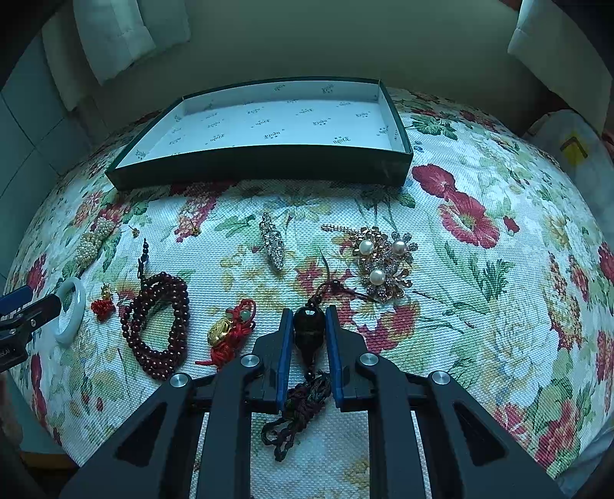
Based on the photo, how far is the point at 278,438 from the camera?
0.09 meters

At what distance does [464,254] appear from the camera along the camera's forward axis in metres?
0.15

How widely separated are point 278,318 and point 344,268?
0.05m

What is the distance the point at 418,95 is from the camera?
14.35 inches

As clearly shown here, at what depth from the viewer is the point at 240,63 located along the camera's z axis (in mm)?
398

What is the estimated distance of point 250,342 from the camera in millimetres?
126

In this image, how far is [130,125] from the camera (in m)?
0.42

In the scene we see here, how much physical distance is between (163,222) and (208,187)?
0.05 m

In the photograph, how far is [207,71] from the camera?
0.40m

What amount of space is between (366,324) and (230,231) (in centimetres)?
11.6

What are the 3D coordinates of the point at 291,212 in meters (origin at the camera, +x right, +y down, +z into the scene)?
(-0.014, -0.033, 0.175)

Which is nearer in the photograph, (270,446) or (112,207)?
(270,446)

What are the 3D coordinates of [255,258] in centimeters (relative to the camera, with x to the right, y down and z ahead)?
(-3.7, 0.1, 15.5)

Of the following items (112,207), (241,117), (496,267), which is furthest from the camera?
(241,117)

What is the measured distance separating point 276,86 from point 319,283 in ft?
1.03

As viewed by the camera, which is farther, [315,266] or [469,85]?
[469,85]

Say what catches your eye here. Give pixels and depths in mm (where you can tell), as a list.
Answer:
- dark teardrop pendant (309, 326): 110 mm
- narrow rhinestone hair clip (273, 248): 150 mm
- dark red bead bracelet (157, 323)
- floral cloth (480, 315): 123 mm

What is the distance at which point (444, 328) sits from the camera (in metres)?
0.12
